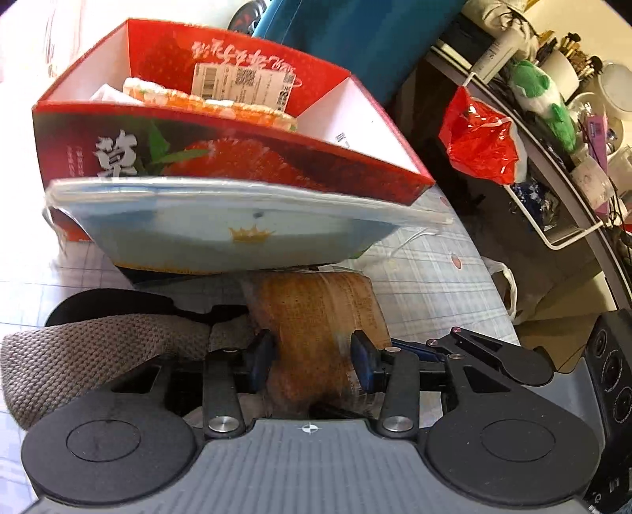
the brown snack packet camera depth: 0.152 meters
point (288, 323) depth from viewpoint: 0.147 meters
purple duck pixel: no purple duck visible
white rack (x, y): (552, 222)
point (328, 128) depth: 0.330 meters
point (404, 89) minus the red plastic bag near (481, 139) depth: 0.270 meters
